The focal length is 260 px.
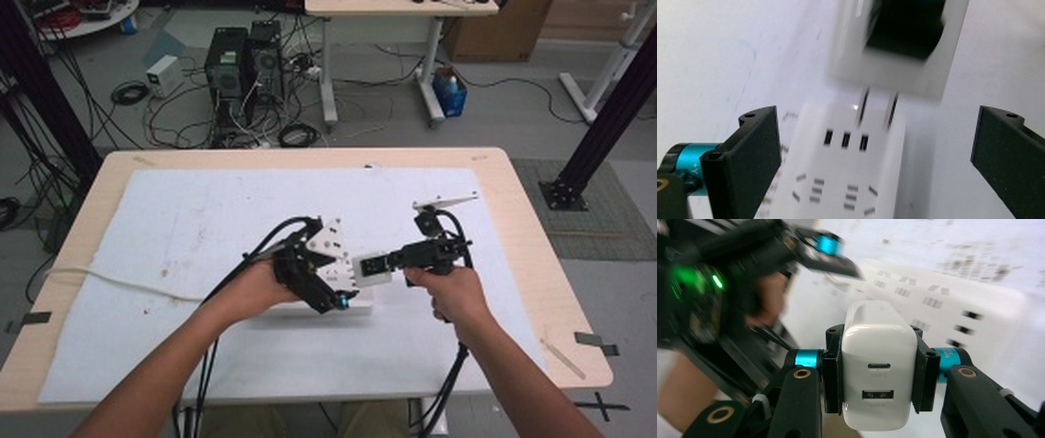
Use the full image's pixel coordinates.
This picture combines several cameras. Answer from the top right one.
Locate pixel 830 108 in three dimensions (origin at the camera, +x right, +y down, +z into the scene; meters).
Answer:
(-0.016, -0.001, 0.213)

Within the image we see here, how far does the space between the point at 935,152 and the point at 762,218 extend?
0.151 metres

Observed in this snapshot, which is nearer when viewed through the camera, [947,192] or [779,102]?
[947,192]

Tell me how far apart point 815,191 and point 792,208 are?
20 mm

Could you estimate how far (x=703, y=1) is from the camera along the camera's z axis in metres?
0.344

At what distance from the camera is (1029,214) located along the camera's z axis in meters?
0.075

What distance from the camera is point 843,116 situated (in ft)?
0.684

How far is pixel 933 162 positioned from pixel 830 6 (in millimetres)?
205

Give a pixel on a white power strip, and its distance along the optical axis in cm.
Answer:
(839, 196), 18.2 cm

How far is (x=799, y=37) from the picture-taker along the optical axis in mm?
291

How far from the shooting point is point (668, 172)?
78mm

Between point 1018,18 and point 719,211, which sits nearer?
point 719,211

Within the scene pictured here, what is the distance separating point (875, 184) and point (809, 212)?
0.050m

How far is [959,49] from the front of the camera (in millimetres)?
251

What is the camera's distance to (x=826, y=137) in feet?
0.666

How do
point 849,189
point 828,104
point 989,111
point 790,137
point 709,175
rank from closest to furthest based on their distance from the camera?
1. point 709,175
2. point 989,111
3. point 849,189
4. point 828,104
5. point 790,137

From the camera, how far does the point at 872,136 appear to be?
0.198m

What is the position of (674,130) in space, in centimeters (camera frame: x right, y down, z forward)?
(-17.8, 2.1, 26.4)
